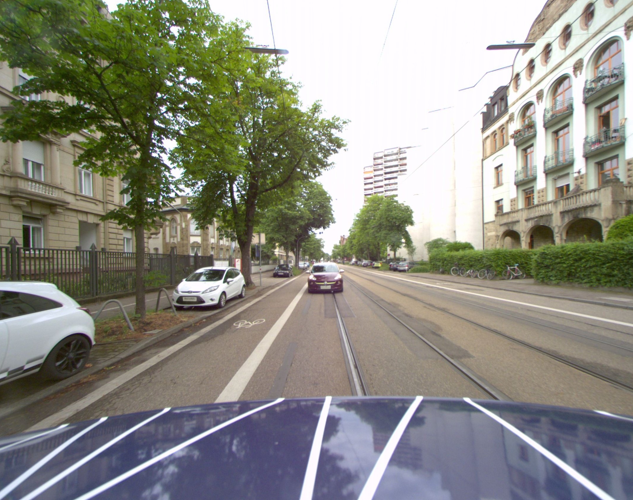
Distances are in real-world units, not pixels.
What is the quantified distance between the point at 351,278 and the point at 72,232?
19.0 metres

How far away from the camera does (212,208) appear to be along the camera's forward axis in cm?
1607

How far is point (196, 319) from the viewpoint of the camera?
27.2 feet

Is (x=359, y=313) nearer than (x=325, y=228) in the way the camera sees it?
Yes

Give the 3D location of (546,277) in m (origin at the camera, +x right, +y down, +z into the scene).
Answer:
(11.90, 1.44, 13.27)

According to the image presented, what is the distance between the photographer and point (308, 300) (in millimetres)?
11167

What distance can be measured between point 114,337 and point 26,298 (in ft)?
8.06

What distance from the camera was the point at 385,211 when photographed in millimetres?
42116

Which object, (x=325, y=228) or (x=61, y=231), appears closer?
(x=61, y=231)

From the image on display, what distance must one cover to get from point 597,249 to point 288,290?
14.5 m

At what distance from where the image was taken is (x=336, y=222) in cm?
4058

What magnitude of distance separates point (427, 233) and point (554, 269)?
3701 centimetres

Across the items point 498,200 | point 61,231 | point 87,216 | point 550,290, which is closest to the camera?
point 550,290

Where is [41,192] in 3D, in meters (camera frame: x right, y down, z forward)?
(-13.77, -2.84, 14.39)

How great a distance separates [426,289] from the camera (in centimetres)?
1455

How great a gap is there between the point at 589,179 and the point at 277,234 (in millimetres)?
26802

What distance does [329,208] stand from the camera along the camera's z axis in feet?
132

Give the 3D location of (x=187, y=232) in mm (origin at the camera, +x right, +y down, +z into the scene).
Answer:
(-15349, -2079, 33146)

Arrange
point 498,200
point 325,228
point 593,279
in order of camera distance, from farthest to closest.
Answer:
point 325,228 > point 498,200 > point 593,279

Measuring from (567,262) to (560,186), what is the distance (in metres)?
10.6

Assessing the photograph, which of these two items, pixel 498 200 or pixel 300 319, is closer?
pixel 300 319

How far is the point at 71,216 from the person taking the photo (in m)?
16.3

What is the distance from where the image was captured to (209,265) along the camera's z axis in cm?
2060
